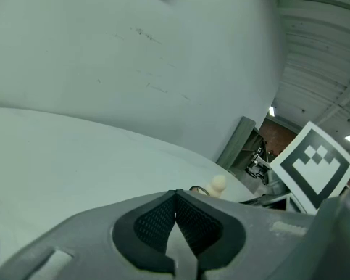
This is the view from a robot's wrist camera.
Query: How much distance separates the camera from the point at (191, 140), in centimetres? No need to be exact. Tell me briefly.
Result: From where the picture was taken, the point at (191, 140) is about 65 cm away.
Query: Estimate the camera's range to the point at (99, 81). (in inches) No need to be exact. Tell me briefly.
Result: Looking through the camera, the point at (99, 81) is about 11 in away.
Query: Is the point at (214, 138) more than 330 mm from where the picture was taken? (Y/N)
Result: Y.
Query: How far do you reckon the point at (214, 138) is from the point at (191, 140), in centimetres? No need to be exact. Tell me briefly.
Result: The point at (191, 140) lies at a distance from the point at (214, 138) of about 25 cm.
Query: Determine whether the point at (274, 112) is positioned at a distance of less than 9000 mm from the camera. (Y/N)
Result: Y.
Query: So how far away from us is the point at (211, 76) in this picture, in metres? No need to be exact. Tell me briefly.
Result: The point at (211, 76) appears at a camera distance of 0.49 m.
